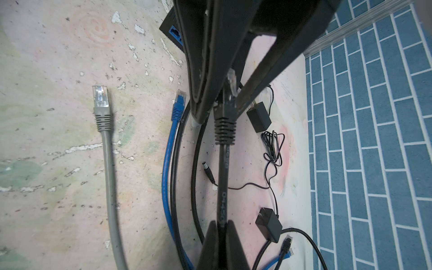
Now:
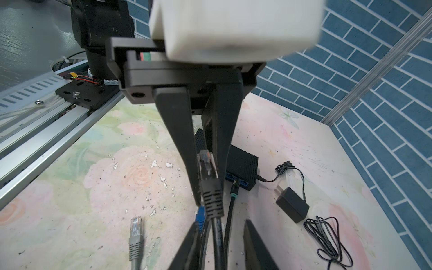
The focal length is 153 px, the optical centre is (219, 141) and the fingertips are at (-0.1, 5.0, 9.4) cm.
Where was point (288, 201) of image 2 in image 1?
[258, 113]
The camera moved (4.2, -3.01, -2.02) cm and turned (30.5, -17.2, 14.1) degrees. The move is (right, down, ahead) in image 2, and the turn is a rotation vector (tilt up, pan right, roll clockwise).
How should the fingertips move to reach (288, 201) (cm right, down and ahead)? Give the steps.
Match in image 1: (258, 113)
Lens distortion: small
Without the rotation = (258, 113) rotated by (-30.5, 17.2, -14.1) degrees = (317, 182)
Parallax in x = 317 - 288 = 29 px
Pixels from centre = 317 - 219 = 98 px
Depth = (focal length × move right - pixels from centre × move ahead) / parallax = (153 × 4.2 - 98 × (-2.02)) / 29 = (642.6 - (-197.96)) / 29 = 840.56 / 29 = 29.0 cm
Right of the camera ≈ 13.0 cm
Down from the camera ≈ 10.7 cm
Offset = (right, down, depth) - fingertips = (13.0, 10.7, 29.0) - (-0.1, 5.0, 9.4) = (13.1, 5.7, 19.6) cm
Between the fingers? no
